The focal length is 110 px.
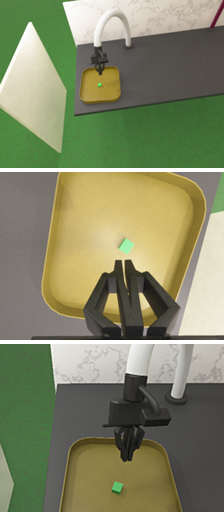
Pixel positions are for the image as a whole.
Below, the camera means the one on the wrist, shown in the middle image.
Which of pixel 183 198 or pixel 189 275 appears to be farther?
pixel 189 275

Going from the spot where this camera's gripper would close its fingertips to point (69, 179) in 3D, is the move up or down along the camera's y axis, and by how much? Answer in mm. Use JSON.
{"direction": "up", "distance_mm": 162}

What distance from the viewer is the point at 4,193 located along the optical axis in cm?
20.4

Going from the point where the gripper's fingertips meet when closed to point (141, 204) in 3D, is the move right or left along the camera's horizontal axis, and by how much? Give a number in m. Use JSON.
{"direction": "right", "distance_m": 0.047}

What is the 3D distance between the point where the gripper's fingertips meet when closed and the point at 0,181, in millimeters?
276

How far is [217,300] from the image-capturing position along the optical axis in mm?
492

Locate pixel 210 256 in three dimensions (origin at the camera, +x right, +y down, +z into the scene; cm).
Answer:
(50.3, 0.3, 54.7)

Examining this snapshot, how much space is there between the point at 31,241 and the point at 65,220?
0.08m

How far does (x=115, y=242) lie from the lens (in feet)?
0.77

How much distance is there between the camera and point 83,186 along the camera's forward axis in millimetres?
211

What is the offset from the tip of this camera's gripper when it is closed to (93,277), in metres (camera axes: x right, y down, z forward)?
(-0.058, 0.034, 0.091)

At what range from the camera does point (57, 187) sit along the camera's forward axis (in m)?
0.18

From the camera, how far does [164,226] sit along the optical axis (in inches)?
9.36

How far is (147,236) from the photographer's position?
0.24 metres

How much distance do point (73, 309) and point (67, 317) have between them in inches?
1.28

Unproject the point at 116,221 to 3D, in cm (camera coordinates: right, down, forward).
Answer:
(0.9, -7.4, 22.7)

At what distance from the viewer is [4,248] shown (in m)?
0.22

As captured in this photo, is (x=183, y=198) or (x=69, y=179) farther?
(x=183, y=198)

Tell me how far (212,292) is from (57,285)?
2.220ft

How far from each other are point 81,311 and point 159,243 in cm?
23.5

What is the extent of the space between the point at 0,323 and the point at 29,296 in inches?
3.69

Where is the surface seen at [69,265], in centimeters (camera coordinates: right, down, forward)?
(-9.2, 2.1, 23.4)

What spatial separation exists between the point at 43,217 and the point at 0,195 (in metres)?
0.08

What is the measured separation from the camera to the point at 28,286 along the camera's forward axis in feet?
0.78
